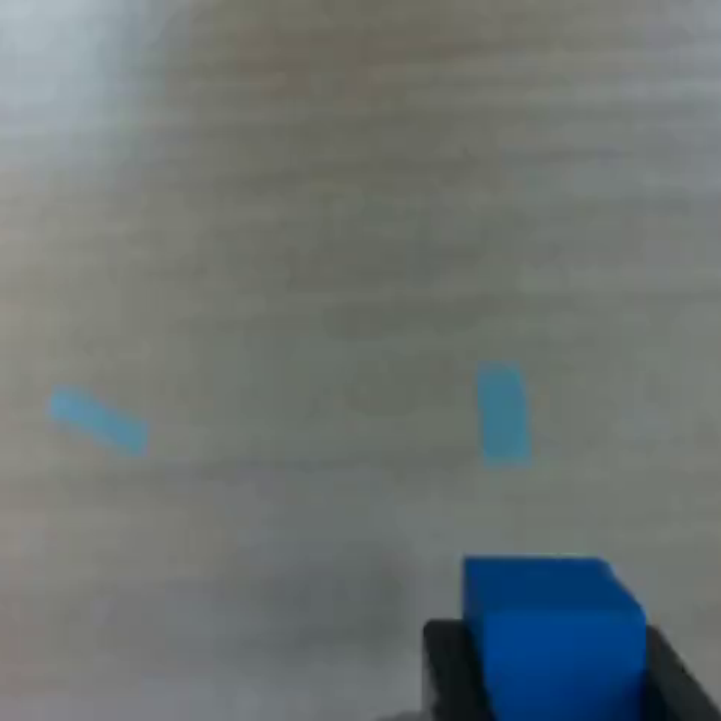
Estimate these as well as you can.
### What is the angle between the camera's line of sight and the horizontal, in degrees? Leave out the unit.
75

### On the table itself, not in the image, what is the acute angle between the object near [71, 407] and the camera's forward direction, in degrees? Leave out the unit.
62

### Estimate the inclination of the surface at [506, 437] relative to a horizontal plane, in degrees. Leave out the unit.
0

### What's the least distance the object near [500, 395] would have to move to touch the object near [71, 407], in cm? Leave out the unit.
7.6

